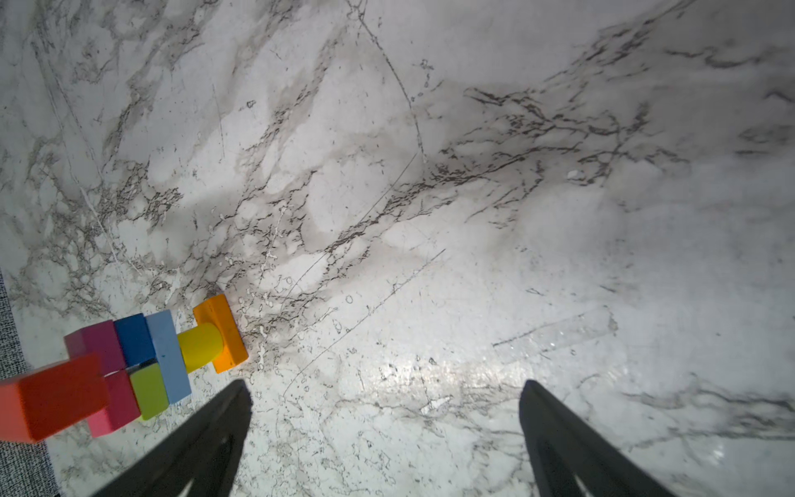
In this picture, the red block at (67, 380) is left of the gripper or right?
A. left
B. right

A

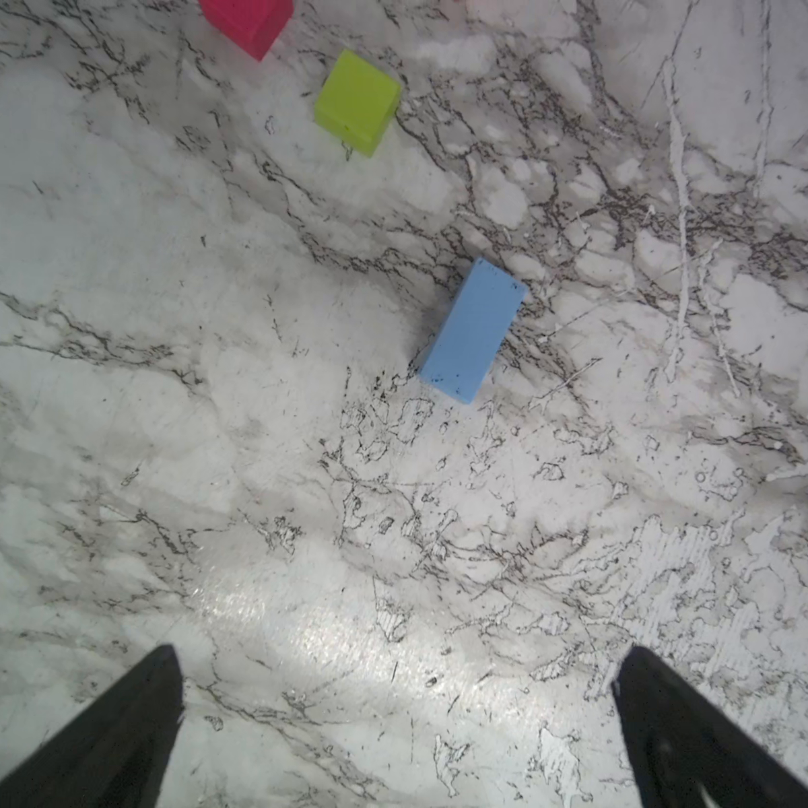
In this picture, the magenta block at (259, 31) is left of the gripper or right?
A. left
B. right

A

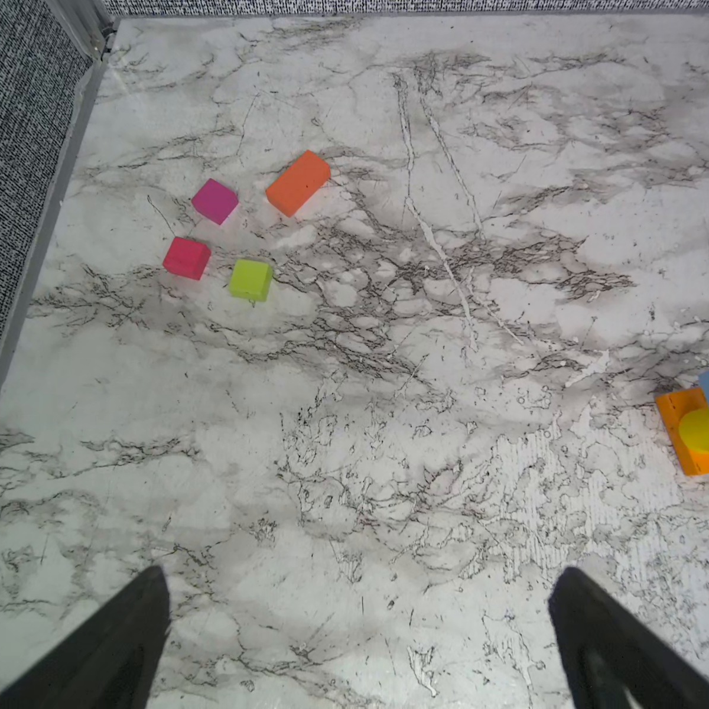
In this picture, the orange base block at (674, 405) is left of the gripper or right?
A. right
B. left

A

